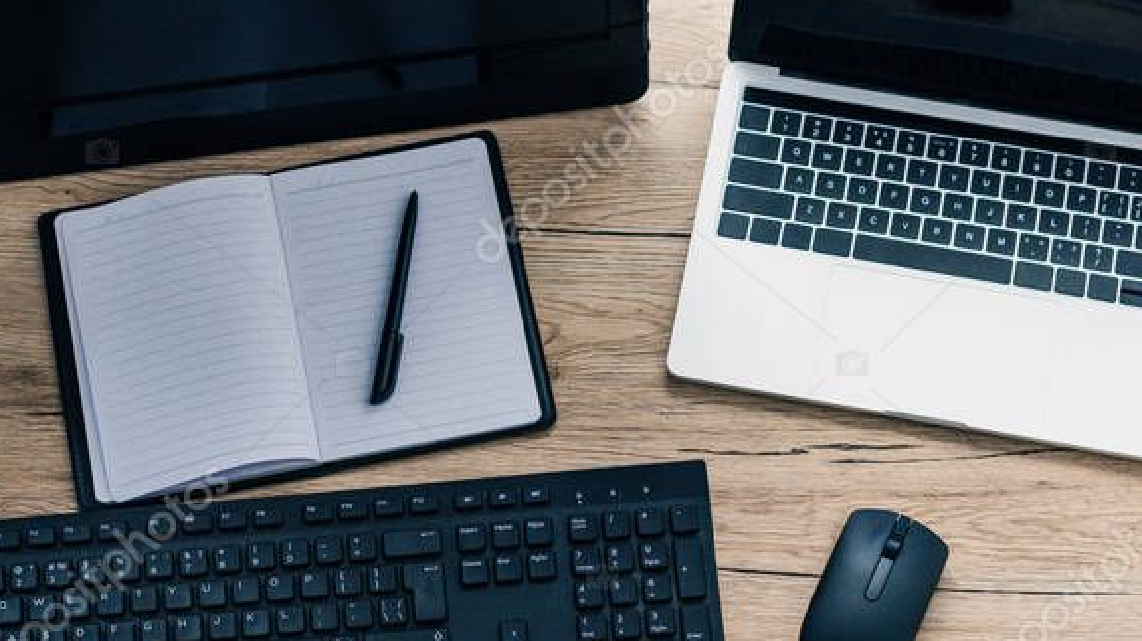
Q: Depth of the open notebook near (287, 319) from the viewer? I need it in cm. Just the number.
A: 167.5
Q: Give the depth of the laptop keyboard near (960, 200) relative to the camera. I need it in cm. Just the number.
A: 167.7
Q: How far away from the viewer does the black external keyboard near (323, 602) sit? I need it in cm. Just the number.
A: 159.7
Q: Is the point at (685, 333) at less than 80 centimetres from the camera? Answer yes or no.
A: No.
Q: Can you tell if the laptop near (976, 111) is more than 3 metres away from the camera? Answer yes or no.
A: No.
